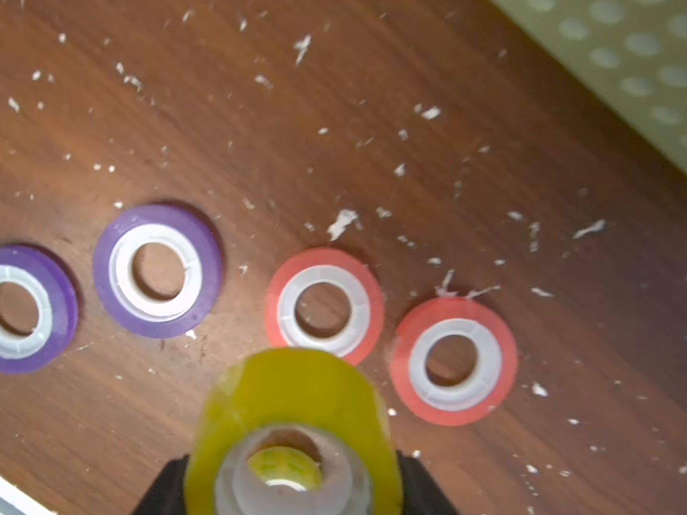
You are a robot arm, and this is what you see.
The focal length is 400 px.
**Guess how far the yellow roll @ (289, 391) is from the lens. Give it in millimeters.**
Around 90 millimeters.

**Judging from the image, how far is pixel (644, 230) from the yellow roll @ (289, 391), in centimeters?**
Close to 18.8 centimeters.

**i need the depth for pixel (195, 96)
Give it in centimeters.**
Roughly 16.2 centimeters from the viewpoint.

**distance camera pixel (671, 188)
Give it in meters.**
It's about 0.202 meters away.

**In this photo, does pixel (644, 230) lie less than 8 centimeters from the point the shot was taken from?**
No.

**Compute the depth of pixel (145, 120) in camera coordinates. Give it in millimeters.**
159 millimeters or so.

